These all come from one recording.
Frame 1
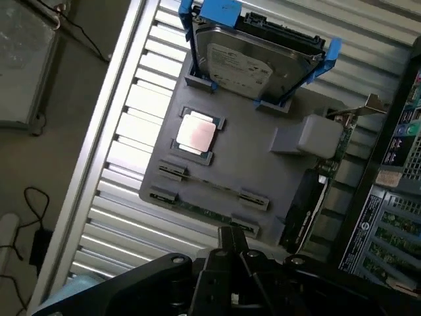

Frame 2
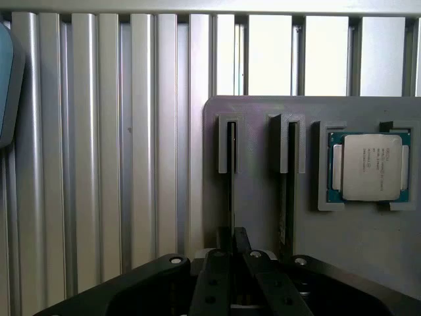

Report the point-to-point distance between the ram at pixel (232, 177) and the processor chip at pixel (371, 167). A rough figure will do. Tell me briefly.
Straight line: 9 cm.
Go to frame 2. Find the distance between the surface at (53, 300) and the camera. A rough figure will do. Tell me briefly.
Maybe 18 cm.
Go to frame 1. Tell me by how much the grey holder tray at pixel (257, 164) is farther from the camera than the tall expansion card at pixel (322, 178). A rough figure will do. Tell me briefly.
7 cm more distance.
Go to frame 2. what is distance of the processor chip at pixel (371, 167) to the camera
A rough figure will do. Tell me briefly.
It's 16 cm away.
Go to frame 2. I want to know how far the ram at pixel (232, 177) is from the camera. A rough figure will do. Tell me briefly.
Its depth is about 15 cm.
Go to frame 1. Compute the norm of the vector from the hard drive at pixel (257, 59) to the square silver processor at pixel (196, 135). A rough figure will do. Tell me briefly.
Approximately 13 cm.
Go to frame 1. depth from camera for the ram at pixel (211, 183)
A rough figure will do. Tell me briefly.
Roughly 33 cm.
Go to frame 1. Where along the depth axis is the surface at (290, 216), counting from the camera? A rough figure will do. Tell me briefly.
30 cm or so.
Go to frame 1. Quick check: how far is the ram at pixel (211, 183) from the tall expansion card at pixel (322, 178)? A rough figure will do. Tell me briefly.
That's roughly 13 cm.
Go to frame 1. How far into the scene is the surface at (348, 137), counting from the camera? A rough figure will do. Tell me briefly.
I'd say 26 cm.
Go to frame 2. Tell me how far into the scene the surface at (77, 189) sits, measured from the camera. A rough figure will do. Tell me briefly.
18 cm or so.
